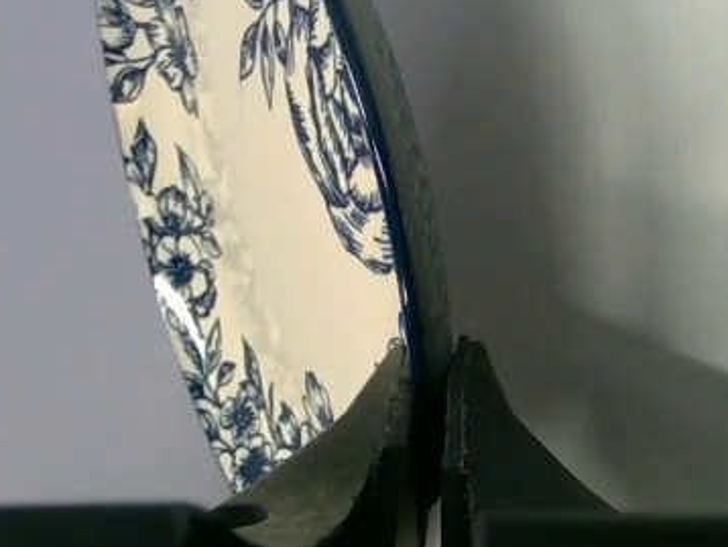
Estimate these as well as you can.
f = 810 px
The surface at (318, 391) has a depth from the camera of 218 millimeters.
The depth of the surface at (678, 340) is 122 millimeters.
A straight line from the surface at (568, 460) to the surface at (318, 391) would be 80 millimeters long.
